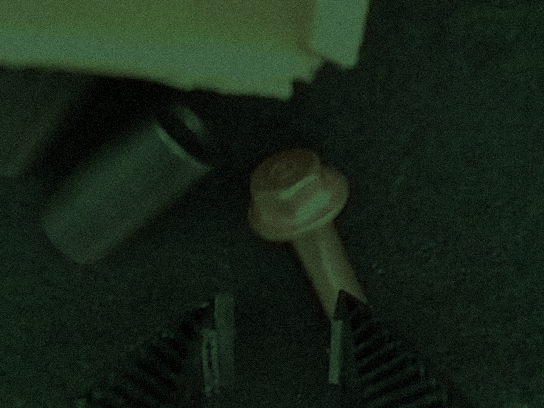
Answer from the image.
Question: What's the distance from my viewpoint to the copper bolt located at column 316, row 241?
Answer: ~13.1 centimetres

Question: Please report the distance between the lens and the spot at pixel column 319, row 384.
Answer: ~15.8 centimetres

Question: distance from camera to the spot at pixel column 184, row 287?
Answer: ~14.4 centimetres

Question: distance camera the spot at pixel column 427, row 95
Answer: ~11.7 centimetres

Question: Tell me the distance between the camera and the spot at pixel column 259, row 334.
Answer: ~15.1 centimetres

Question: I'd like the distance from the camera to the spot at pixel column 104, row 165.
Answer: ~12.2 centimetres

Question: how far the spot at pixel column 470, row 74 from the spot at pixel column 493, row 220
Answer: ~3.2 centimetres

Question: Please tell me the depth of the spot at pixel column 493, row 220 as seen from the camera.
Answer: ~12.8 centimetres

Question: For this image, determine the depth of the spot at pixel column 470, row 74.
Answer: ~11.5 centimetres

